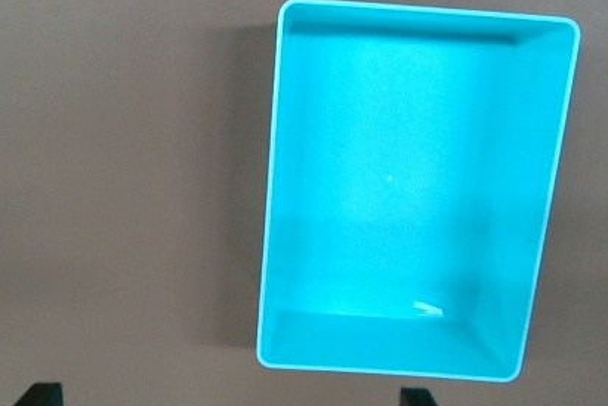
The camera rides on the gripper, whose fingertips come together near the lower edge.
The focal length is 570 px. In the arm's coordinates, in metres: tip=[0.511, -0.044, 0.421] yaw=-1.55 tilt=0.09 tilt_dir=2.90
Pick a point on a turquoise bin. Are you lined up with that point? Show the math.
Turquoise bin: at (420, 116)
Spot straight below the gripper: (268, 166)
Offset right in the image ≈ 0.150 m
Offset up in the image ≈ 0.049 m
Image right, in the arm's axes = (cos(yaw), sin(yaw)) = (cos(-1.55), sin(-1.55)) = (0.021, -1.000)
Image up, in the arm's axes = (-sin(yaw), cos(yaw)) = (1.000, 0.021)
Move = offset right × image right + offset up × image up = 0.150 × (0.021, -1.000) + 0.049 × (1.000, 0.021) = (0.052, -0.149) m
Goal = tip + move = (0.511, -0.044) + (0.052, -0.149) = (0.563, -0.193) m
Distance to move = √(0.052² + (-0.149)²) = 0.158 m
Lined up (within 0.02 m)? 0.158 ≥ 0.02, so no
